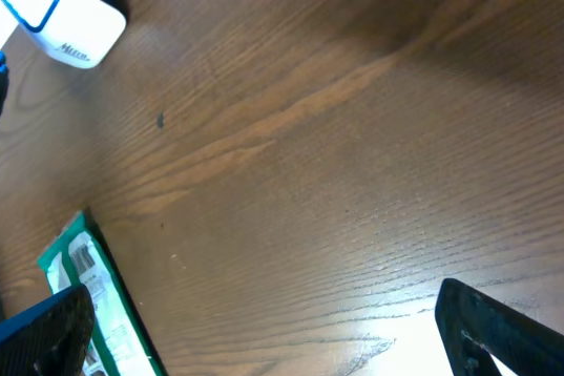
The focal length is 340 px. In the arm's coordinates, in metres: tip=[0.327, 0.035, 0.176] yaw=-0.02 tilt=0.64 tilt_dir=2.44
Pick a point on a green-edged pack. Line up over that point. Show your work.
Green-edged pack: at (120, 357)
Spot straight below the gripper: (382, 225)
Offset right in the picture: about -0.287 m
Offset up in the picture: about -0.180 m
Picture right, in the arm's axes = (cos(yaw), sin(yaw)) = (cos(-0.02), sin(-0.02)) = (1.000, -0.020)
Picture up, in the arm's axes = (-sin(yaw), cos(yaw)) = (0.020, 1.000)
Move = offset right * picture right + offset up * picture up = -0.287 * (1.000, -0.020) + (-0.180) * (0.020, 1.000) = (-0.291, -0.174) m
New position = tip + move = (0.327, 0.035) + (-0.291, -0.174) = (0.036, -0.139) m
Length of the move = sqrt((-0.291)^2 + (-0.174)^2) = 0.339 m
Lined up already (within 0.02 m)? 0.339 >= 0.02, so no
